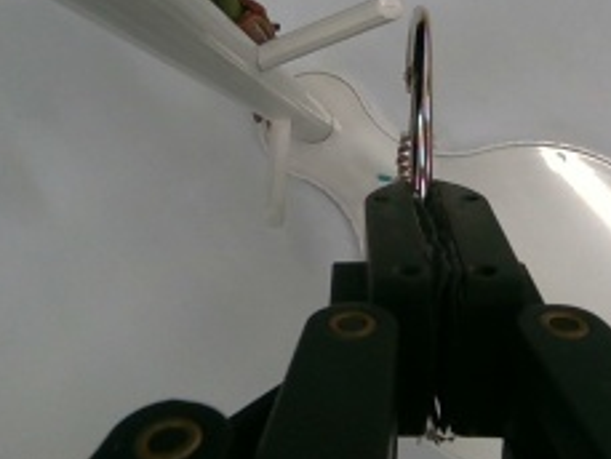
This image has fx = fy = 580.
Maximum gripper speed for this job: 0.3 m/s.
Prompt: Find which of point <382, 428> and the white peg at <334, 28> lies farther from the camera. Use a full sentence.
Response: Of point <382, 428> and the white peg at <334, 28>, the more distant from the viewpoint is the white peg at <334, 28>.

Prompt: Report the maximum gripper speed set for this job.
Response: The maximum gripper speed is 0.3 m/s.

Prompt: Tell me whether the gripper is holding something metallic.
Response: Yes, a shiny metal clip or hook is held between its jaws.

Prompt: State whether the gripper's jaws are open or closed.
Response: Closed around the metal piece

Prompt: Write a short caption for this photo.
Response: Black gripper holding a metal clip near a white rack

